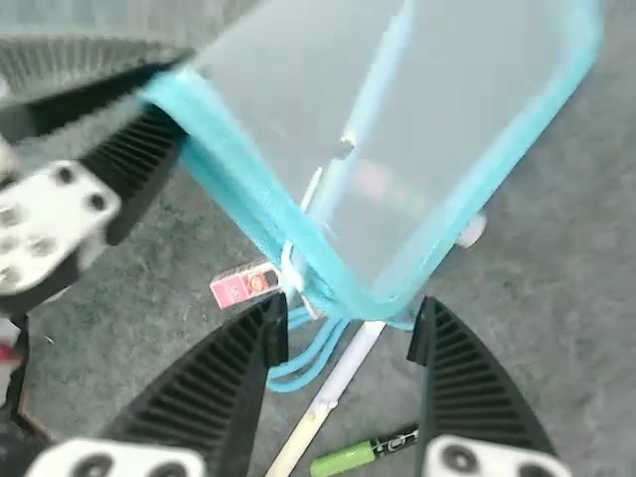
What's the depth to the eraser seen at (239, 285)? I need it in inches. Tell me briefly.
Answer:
The z-distance from the camera to the eraser seen at (239, 285) is 9.8 inches.
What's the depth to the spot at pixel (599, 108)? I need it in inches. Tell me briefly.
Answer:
The z-distance from the camera to the spot at pixel (599, 108) is 10.3 inches.
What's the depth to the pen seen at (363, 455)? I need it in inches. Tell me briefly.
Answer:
The z-distance from the camera to the pen seen at (363, 455) is 10.8 inches.
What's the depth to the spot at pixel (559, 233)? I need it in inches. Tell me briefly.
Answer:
The z-distance from the camera to the spot at pixel (559, 233) is 10.7 inches.
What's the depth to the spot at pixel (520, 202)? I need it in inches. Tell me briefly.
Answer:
The z-distance from the camera to the spot at pixel (520, 202) is 10.5 inches.
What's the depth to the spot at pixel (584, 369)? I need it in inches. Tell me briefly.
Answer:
The z-distance from the camera to the spot at pixel (584, 369) is 11.3 inches.
